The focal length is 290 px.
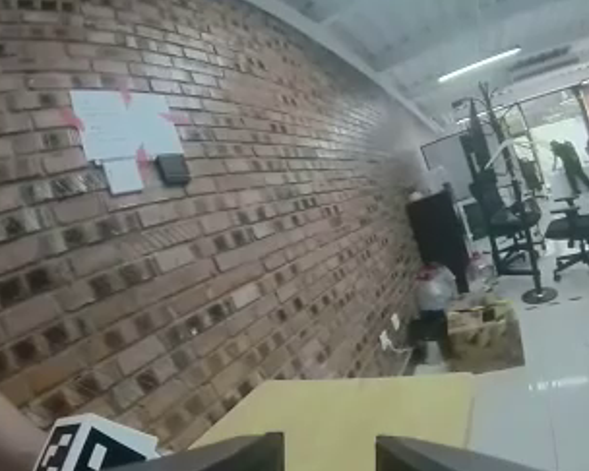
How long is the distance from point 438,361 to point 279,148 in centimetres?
159.3

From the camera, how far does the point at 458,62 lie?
3642mm

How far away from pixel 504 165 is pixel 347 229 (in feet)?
4.562

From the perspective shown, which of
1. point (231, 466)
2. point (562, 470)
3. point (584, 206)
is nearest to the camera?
point (231, 466)

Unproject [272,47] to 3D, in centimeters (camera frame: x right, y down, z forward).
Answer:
(-13.7, -102.6, 152.0)

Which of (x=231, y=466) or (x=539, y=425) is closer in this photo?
(x=231, y=466)

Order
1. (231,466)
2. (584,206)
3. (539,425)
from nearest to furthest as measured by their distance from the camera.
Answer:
1. (231,466)
2. (539,425)
3. (584,206)

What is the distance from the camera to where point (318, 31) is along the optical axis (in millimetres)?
2174

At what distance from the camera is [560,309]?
151.3 centimetres

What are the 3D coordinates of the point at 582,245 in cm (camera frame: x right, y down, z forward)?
(240.4, -2.9, 180.7)

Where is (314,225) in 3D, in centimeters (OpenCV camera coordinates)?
(9.0, -4.5, 131.1)

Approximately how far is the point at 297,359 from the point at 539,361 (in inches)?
54.05

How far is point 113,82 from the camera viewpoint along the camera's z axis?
0.762 meters

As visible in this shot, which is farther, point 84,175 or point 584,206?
point 584,206

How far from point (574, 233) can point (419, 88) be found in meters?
3.318

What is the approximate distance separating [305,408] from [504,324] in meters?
1.266

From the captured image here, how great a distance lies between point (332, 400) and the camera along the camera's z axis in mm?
574

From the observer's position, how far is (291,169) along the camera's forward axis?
130.5 cm

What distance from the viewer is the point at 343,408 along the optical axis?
527 millimetres

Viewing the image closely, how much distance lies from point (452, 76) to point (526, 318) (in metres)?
3.354

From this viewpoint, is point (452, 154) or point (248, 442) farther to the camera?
point (452, 154)

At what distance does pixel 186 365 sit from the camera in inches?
26.57

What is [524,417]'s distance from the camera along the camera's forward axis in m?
0.899
